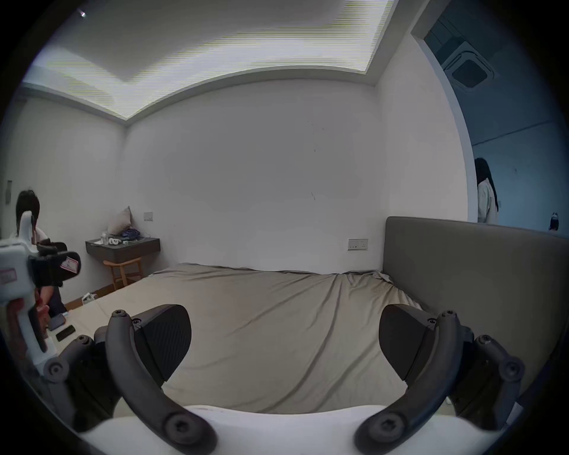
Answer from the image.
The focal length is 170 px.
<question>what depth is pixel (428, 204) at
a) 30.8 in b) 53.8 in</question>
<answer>a</answer>
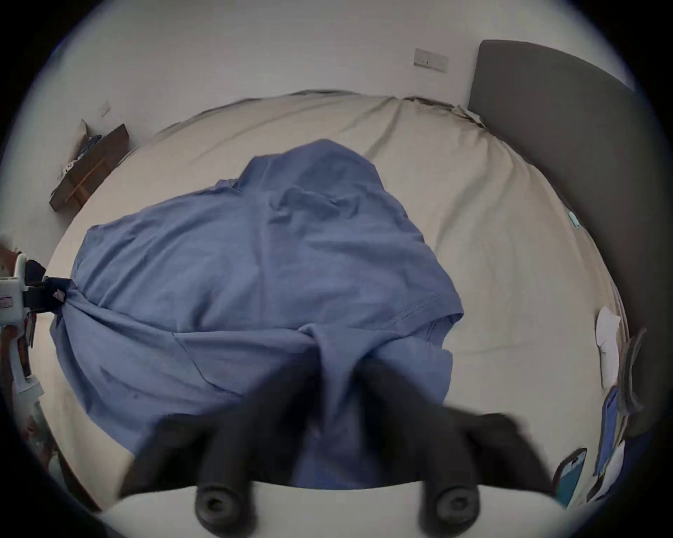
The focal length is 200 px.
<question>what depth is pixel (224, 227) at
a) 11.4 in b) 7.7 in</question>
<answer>b</answer>
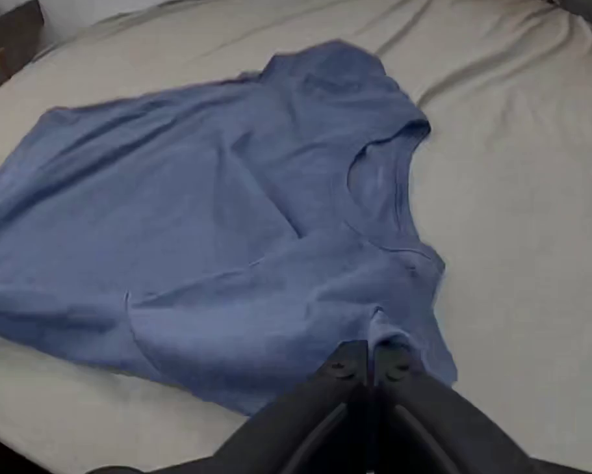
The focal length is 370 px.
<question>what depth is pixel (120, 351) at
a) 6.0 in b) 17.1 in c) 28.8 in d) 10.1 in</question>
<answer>d</answer>
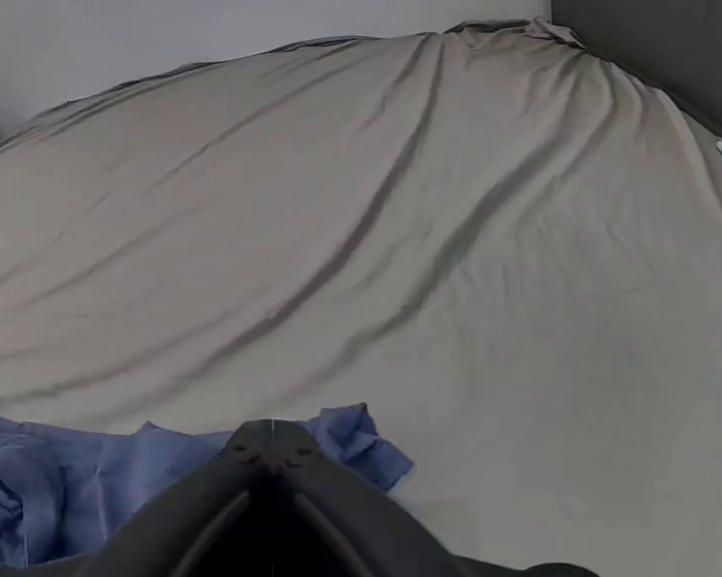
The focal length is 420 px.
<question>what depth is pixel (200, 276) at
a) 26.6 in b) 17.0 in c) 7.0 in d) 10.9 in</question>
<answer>b</answer>
